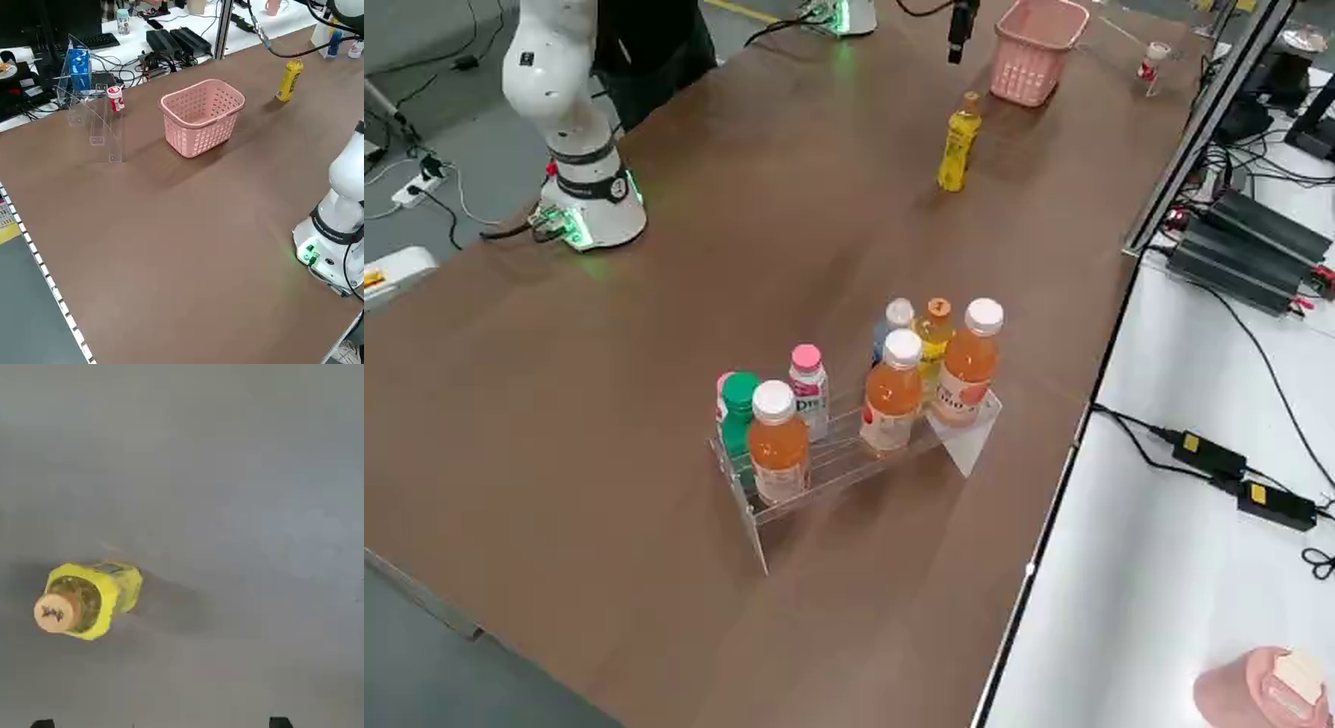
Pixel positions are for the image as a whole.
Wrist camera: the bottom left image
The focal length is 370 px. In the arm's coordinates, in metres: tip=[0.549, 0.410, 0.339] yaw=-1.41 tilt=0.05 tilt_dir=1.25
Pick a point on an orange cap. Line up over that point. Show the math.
Orange cap: pixel (59, 611)
Spot straight below the gripper: (190, 609)
Error right in the image ≈ -0.087 m
Error up in the image ≈ 0.030 m
Image right, in the arm's axes = (cos(yaw), sin(yaw)) = (cos(-1.41), sin(-1.41)) = (0.160, -0.987)
Image up, in the arm's axes = (-sin(yaw), cos(yaw)) = (0.987, 0.160)
Move = error right * image right + error up * image up = -0.087 * (0.160, -0.987) + 0.030 * (0.987, 0.160) = (0.016, 0.091) m
New position = tip + move = (0.549, 0.410) + (0.016, 0.091) = (0.565, 0.501) m
Distance to move = sqrt(0.016^2 + 0.091^2) = 0.092 m
Lined up to begin with (within 0.02 m)? 0.092 >= 0.02, so no
